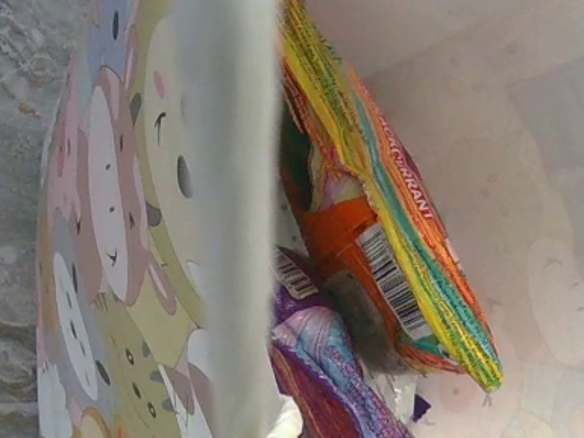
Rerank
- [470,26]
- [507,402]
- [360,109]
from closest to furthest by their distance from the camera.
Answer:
1. [360,109]
2. [470,26]
3. [507,402]

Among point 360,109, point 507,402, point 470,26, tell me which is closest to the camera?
point 360,109

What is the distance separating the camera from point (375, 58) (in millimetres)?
244

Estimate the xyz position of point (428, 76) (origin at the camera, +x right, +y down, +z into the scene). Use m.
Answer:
(0.054, -0.056, 0.238)

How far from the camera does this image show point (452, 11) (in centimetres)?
21.1

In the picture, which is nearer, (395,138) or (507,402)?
(395,138)

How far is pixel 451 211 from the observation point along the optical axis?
25.6 centimetres

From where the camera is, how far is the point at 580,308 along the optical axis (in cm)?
22.7

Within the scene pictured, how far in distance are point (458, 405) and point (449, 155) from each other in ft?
0.341

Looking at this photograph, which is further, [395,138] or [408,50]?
[408,50]

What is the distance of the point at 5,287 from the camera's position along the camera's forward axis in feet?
1.035

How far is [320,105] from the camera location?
175mm

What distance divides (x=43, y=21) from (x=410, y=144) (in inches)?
9.18

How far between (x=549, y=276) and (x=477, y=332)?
62 millimetres

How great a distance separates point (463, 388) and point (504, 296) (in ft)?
0.140

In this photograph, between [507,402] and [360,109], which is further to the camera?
[507,402]

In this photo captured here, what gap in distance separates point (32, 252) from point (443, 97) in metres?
0.229

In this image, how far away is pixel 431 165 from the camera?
0.835 feet

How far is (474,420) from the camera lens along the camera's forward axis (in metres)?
0.236

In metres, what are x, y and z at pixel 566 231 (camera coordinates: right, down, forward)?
(0.106, 0.005, 0.227)

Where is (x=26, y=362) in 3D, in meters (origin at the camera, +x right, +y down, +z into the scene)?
(-0.140, 0.076, 0.311)

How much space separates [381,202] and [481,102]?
2.85 inches

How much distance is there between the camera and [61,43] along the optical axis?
358 millimetres
